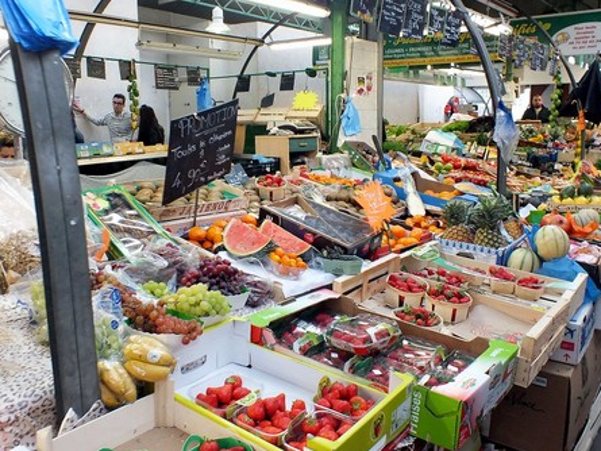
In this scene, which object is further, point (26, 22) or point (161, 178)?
point (161, 178)

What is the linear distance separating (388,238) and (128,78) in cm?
618

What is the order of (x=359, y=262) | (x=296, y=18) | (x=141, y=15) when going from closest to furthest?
1. (x=359, y=262)
2. (x=296, y=18)
3. (x=141, y=15)

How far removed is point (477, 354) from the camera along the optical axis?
235 cm

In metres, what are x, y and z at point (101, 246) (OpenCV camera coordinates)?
(-0.97, 0.10, 2.48)

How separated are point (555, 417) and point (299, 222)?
181 cm

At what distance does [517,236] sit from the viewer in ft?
13.1

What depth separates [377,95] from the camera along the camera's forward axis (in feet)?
29.2

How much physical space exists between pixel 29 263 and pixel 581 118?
27.0ft

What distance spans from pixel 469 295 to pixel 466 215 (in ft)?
3.79

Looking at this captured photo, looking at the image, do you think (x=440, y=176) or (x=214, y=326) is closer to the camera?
(x=214, y=326)

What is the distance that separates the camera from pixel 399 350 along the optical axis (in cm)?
240

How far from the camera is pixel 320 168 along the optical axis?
6.07 metres

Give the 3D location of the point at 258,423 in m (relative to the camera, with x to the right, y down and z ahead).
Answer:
(-0.14, 0.63, 1.68)

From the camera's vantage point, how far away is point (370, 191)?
4.30 meters

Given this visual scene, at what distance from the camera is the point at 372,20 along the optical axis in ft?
20.5

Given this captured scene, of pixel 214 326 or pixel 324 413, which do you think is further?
pixel 214 326

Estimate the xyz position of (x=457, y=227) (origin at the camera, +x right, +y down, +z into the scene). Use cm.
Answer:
(114, 1, 390)

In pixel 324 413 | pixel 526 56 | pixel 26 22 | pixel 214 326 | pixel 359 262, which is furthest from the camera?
pixel 526 56

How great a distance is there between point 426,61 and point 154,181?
1021 centimetres

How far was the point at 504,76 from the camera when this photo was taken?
12719mm

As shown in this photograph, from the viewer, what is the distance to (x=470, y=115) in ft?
47.7

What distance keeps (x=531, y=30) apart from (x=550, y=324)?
10281 millimetres
